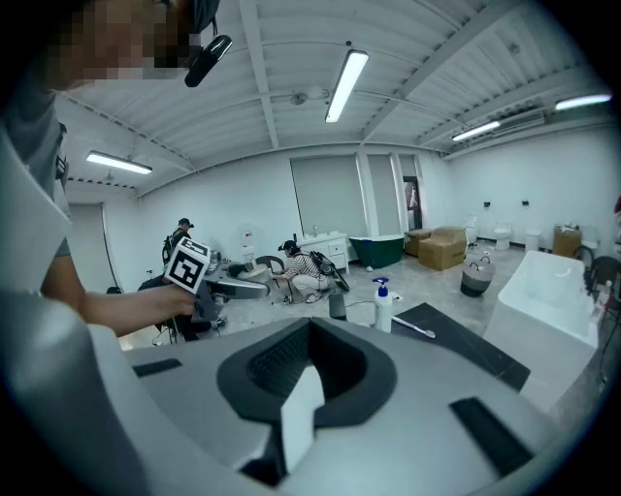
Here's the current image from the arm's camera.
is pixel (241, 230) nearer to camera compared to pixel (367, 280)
no
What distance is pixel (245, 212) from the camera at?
around 283 centimeters
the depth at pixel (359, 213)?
around 327 centimeters
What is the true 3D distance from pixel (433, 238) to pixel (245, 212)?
around 377 centimeters
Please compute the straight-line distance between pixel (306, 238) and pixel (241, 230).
around 137 centimeters
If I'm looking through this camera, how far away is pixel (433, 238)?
around 235 centimeters
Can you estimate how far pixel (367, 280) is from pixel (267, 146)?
around 313 centimeters
